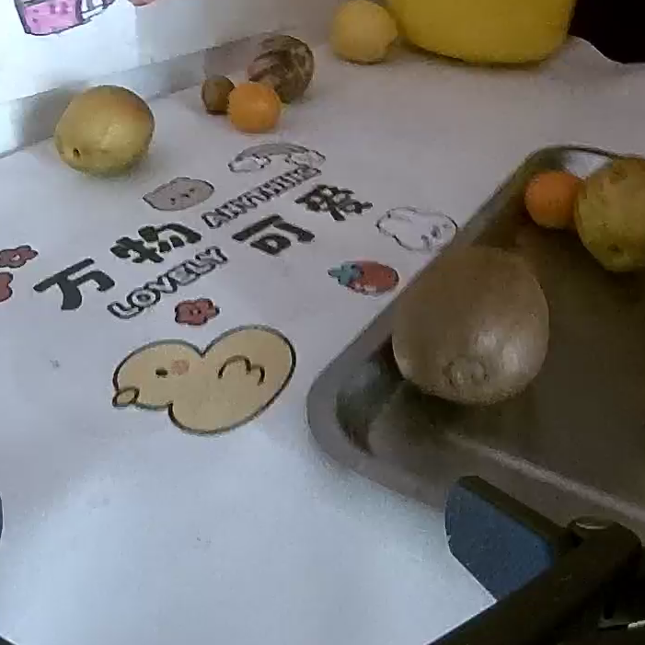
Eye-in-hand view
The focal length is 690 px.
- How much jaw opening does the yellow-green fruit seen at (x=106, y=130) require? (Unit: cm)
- roughly 5.5 centimeters
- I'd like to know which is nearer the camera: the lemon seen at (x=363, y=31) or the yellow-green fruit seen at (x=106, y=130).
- the yellow-green fruit
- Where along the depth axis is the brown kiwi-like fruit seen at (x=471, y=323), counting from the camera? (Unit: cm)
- roughly 21.5 centimeters
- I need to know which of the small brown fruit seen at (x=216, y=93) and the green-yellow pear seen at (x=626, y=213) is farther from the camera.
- the small brown fruit
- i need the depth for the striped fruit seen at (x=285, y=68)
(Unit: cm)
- roughly 46.9 centimeters
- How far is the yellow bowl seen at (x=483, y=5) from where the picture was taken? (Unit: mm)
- roughly 488 millimeters
